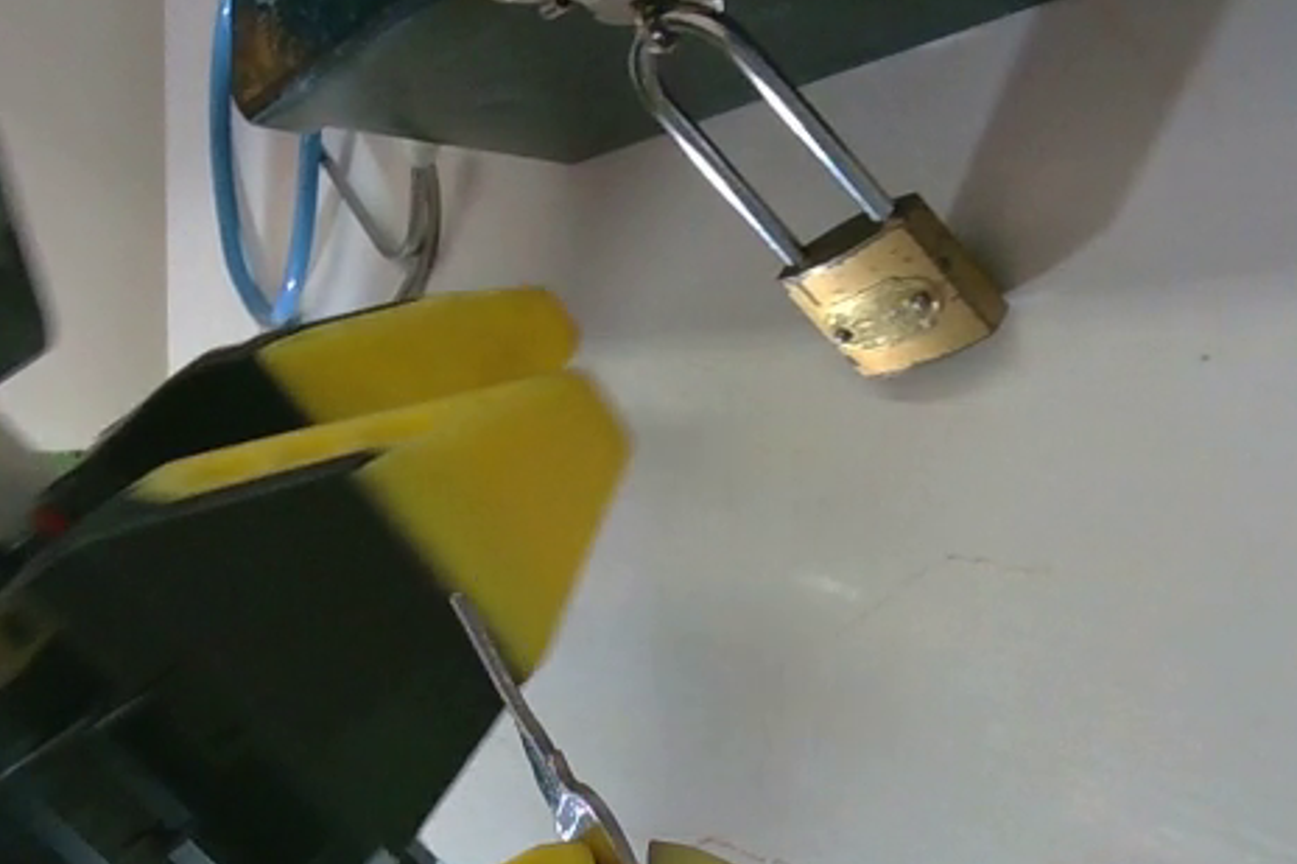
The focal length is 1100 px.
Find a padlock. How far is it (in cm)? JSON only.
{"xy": [887, 283], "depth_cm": 17.9}
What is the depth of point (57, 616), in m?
0.133
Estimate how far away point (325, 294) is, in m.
0.436
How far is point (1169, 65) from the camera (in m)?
0.159
